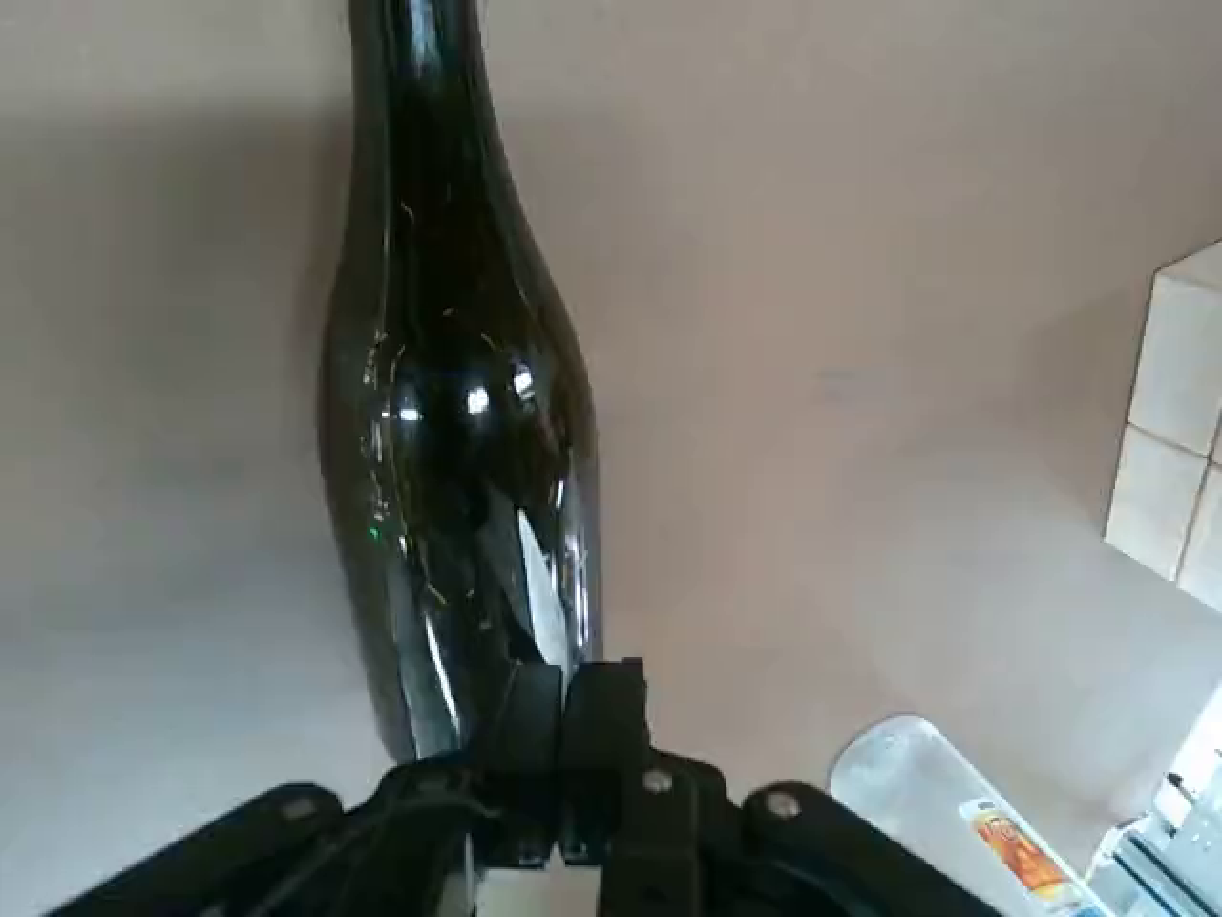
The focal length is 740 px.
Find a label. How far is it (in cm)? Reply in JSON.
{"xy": [1024, 858], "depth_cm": 41.4}
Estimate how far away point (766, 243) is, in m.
0.288
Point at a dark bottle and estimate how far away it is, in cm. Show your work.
Pixel: (455, 409)
Edges: (321, 383), (584, 368)
Apparent size = sqrt((584 - 321)^2 + (383 - 368)^2) = 263 px
True size ≈ 7.3 cm
Depth = focal length * true size / apparent size = 740 * 7.3 / 263 = 20.5 cm
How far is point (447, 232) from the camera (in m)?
0.189
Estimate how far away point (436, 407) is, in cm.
19.5
